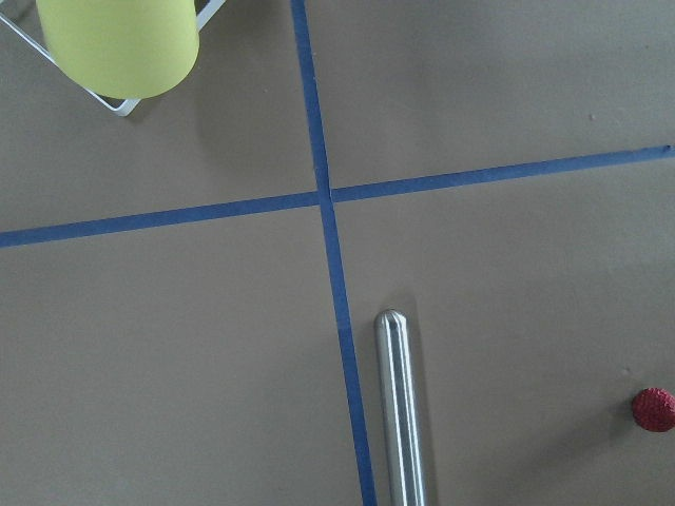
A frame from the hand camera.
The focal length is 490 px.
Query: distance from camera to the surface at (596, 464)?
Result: 36.0 cm.
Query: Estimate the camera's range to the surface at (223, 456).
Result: 33.3 cm.
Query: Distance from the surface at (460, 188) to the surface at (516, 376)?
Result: 14.2 cm.
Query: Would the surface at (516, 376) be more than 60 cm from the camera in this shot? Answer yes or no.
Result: No.
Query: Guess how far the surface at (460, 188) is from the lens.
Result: 35.1 cm.
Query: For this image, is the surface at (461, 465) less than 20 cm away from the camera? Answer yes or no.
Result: No.
